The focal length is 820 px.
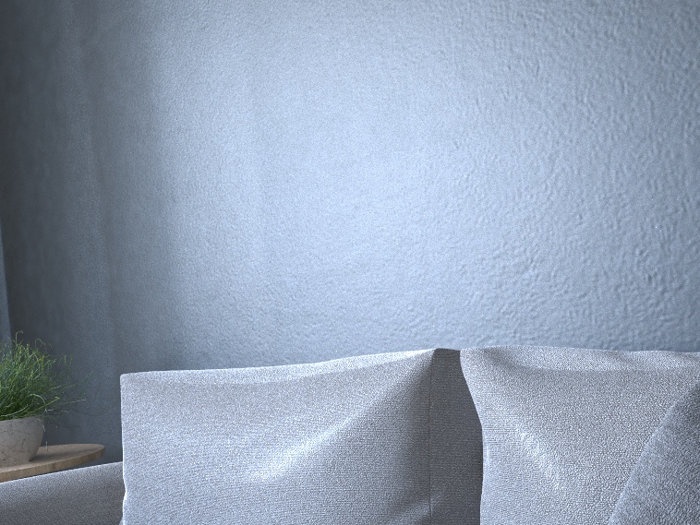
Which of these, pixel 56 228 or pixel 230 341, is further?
pixel 56 228

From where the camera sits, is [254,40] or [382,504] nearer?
[382,504]

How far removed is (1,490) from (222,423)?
22.1 inches

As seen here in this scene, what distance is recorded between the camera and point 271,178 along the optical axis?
1837 mm

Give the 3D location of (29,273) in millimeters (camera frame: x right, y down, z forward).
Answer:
(-1039, 37, 2685)

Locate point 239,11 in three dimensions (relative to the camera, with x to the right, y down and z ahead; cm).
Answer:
(-25, -57, 191)

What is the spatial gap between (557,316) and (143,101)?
1.33 meters

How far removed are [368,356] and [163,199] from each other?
102 centimetres

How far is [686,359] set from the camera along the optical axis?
0.92 metres

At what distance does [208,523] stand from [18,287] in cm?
169

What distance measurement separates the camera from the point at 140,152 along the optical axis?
2.21 meters

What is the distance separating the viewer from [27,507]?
160 centimetres

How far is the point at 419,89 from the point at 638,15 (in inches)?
16.8

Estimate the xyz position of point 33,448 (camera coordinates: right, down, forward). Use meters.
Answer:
(-0.76, 0.45, 1.97)

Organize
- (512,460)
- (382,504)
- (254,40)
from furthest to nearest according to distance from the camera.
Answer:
(254,40) > (382,504) > (512,460)

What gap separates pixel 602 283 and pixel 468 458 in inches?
14.3

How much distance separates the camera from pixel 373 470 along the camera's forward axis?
1142mm

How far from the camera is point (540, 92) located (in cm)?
136

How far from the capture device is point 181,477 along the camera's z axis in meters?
1.40

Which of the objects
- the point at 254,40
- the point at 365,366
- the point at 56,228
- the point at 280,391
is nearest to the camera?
the point at 365,366

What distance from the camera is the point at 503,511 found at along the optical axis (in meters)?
0.97

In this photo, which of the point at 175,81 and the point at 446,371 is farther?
the point at 175,81

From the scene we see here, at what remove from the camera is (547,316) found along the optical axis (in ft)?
4.43
